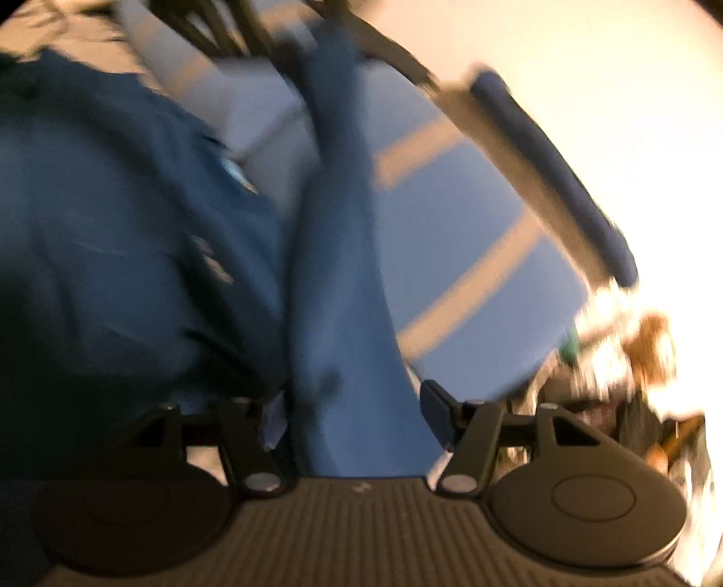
Input: Next: depth of point (596, 341) minus depth of point (428, 320). Tell me briefly.
Output: About 0.114 meters further away.
Input: How far away does point (501, 323) sit from the point where this was shot? Tell me briefly.
Output: About 0.473 meters from the camera.
Input: Work out how far point (398, 137) is from the camera's viewpoint. Answer in a sentence.
Output: The camera is 0.458 meters from point (398, 137).
Input: Report the depth value at point (471, 266). Tell me briefly.
Output: Somewhere near 0.466 meters.
Input: What's the camera depth reading for point (291, 132)? Answer in a sentence.
Output: It's roughly 0.460 meters from the lens.
Input: Along the viewing direction, how far away is point (460, 207)? Answer in a sentence.
Output: It's roughly 0.463 meters from the lens.
